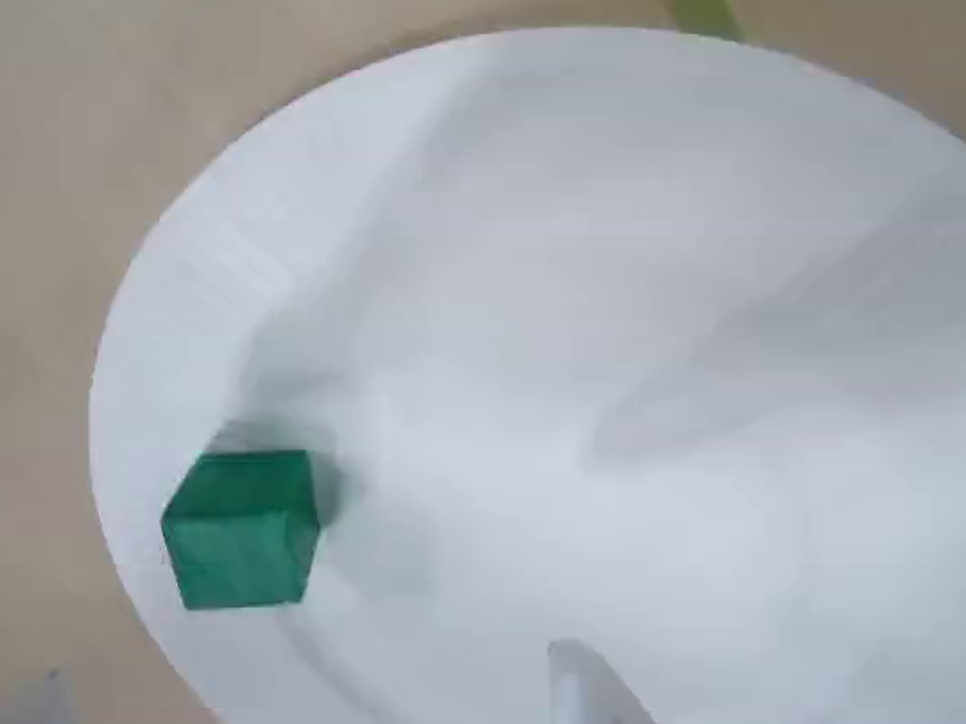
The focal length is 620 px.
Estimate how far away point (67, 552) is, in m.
0.139
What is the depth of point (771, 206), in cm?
7.5
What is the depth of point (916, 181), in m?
0.070
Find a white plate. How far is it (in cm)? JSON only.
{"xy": [628, 319], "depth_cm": 8.9}
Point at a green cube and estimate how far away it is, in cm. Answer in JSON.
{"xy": [241, 529], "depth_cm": 9.5}
